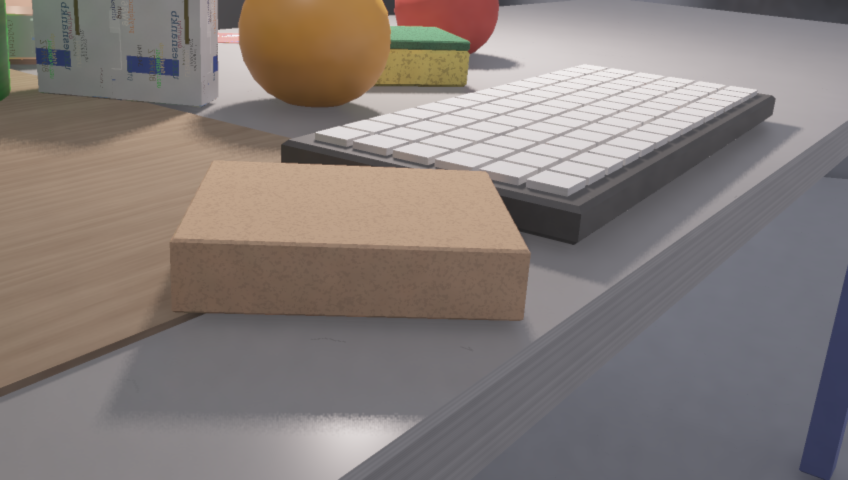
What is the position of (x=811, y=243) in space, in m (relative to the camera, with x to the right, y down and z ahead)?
(1.055, 0.010, 2.472)

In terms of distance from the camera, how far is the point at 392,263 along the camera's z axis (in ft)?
0.782

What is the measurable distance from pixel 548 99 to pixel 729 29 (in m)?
0.692

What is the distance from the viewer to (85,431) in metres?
0.188

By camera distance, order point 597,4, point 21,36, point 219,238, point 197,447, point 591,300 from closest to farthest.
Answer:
point 197,447 → point 219,238 → point 591,300 → point 21,36 → point 597,4

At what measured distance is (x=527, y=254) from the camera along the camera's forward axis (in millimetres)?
241

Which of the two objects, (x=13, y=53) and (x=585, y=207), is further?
(x=13, y=53)

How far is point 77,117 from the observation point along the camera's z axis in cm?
43.7

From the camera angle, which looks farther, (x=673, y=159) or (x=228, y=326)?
(x=673, y=159)

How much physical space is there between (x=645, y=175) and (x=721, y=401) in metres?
1.358

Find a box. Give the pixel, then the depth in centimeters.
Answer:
[348, 244], 23.6 centimeters

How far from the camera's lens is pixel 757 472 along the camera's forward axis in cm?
139.8

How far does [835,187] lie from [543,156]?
3.016 meters

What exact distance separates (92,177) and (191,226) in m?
0.126

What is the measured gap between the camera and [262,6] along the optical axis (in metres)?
0.464

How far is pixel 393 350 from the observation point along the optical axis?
0.231 meters

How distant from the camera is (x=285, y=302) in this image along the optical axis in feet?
0.786

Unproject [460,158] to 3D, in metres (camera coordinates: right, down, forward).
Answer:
(0.014, -0.031, 0.343)
